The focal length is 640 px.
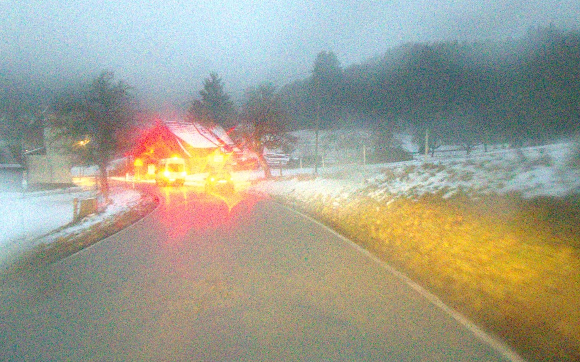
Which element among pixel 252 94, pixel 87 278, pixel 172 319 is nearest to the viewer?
pixel 172 319

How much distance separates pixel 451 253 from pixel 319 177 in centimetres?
2289

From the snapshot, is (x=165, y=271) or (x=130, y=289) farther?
(x=165, y=271)

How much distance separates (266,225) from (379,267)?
7361 mm

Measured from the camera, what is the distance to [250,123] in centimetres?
4860

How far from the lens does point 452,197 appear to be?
11.8 m

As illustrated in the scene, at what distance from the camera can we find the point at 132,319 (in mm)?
6712

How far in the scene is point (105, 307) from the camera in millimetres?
7274

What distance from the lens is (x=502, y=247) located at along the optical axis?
800 centimetres

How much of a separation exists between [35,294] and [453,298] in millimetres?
5198

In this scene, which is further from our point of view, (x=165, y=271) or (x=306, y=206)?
(x=306, y=206)

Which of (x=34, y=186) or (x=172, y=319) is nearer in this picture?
(x=172, y=319)

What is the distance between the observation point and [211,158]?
59644mm

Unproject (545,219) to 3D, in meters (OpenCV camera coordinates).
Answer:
(3.11, 0.45, 7.79)

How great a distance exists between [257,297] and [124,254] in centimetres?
483

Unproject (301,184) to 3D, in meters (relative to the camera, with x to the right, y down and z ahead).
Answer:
(0.59, 0.16, 33.53)

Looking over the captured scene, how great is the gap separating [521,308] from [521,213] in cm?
239

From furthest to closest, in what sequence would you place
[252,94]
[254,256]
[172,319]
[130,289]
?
1. [252,94]
2. [254,256]
3. [130,289]
4. [172,319]

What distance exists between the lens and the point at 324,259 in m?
10.3

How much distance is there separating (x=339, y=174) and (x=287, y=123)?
65.2 ft

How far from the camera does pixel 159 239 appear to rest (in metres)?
14.2

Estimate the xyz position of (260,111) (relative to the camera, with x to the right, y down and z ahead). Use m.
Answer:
(-2.14, -4.92, 47.09)

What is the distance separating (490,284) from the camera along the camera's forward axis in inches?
290
